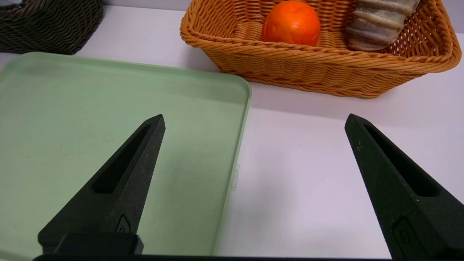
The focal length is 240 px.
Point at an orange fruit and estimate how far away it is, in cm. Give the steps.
Location: (291, 22)
Opposite edges: (266, 19), (320, 24)
Size in the image = √((320 − 266)² + (24 − 19)²) = 54 px
True size ≈ 6.7 cm
Distance = focal length × true size ÷ size in the image = 240 × 6.7 ÷ 54 = 29.8 cm
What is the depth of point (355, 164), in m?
0.263
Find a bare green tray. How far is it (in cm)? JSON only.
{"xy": [91, 109], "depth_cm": 31.9}
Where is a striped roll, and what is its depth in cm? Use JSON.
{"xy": [377, 21], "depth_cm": 29.6}
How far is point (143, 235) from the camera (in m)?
0.231
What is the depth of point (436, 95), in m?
0.312
